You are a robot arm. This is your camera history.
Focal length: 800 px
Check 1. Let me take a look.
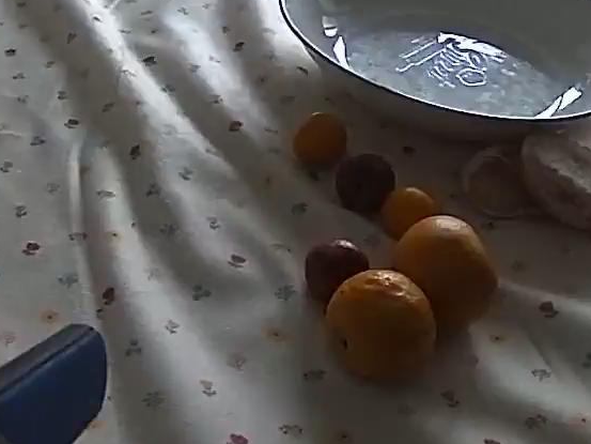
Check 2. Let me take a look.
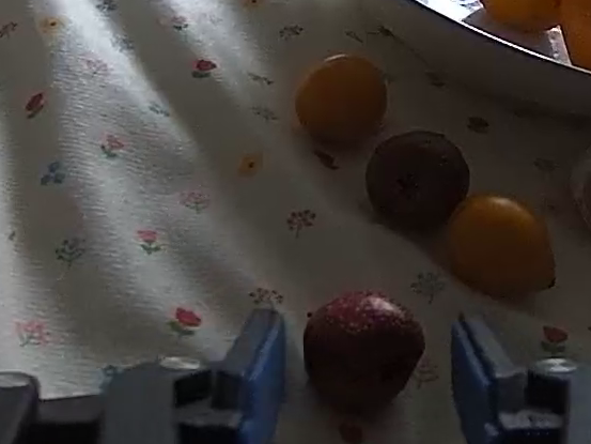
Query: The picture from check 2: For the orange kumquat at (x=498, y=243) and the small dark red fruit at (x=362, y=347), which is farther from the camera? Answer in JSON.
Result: {"estimate": "orange kumquat"}
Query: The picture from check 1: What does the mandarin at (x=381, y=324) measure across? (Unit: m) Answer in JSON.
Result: {"estimate_m": 0.036}
